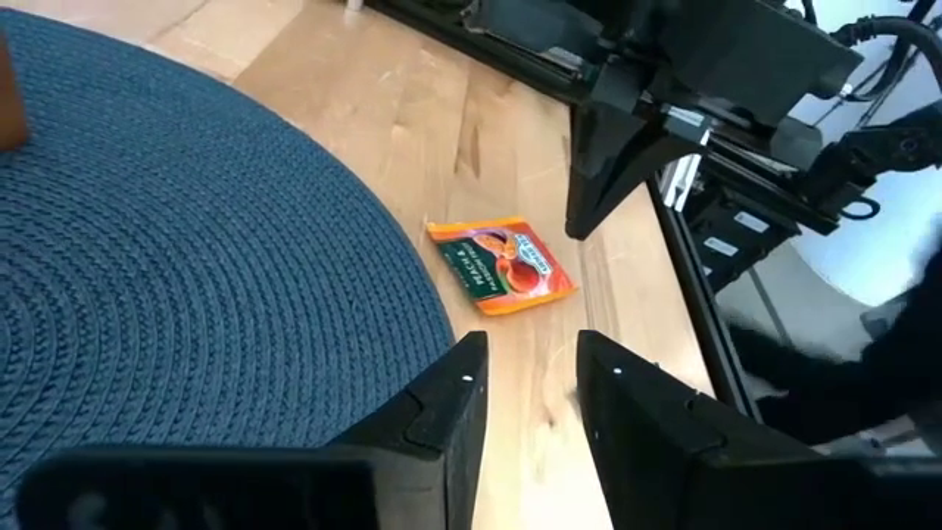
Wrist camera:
**Question:** how far is the small orange tea sachet away from the gripper tips
I need it in cm. Roughly is fine. Format: JSON
**Answer:** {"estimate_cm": 16}

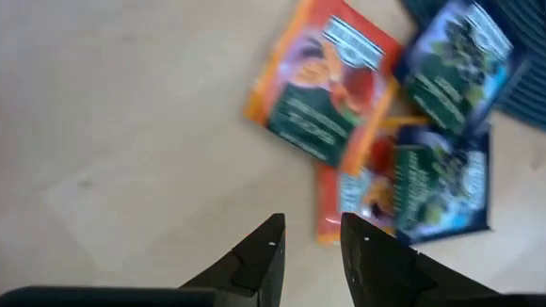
**Question:** how far is the dark blackcurrant sachet at x=464, y=62 away from the gripper tips
I need it in cm. Roughly is fine. Format: JSON
**Answer:** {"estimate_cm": 13}

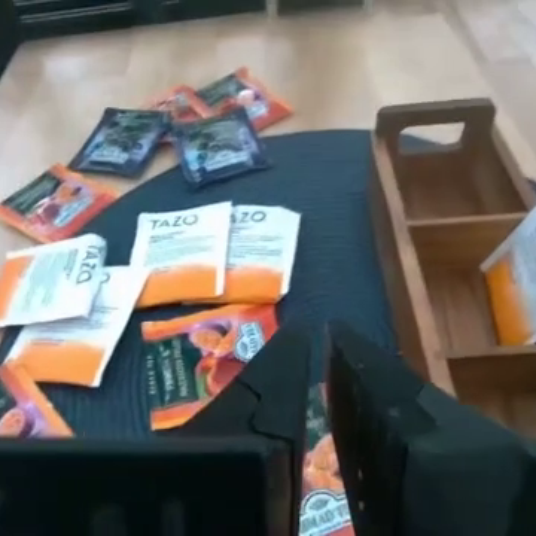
**Question:** how far is the wooden tray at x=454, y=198 away from the gripper tips
I need it in cm. Roughly is fine. Format: JSON
**Answer:** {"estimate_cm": 24}

